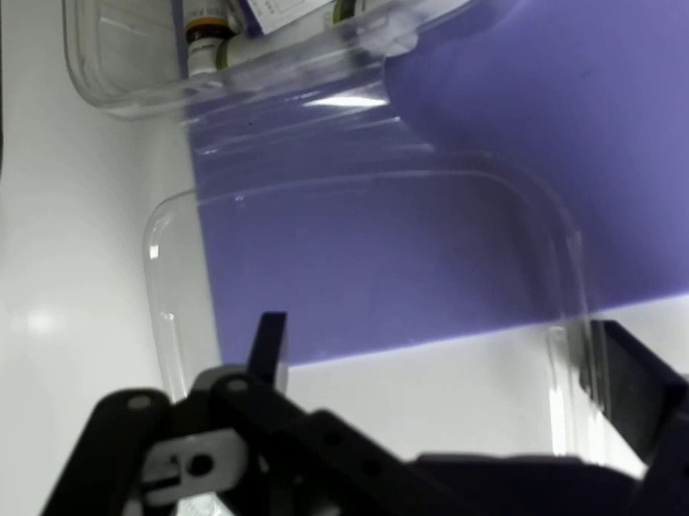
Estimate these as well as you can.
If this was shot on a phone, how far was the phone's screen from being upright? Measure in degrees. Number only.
58
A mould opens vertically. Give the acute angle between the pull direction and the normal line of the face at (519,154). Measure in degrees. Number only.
0
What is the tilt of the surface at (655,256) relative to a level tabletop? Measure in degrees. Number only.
1
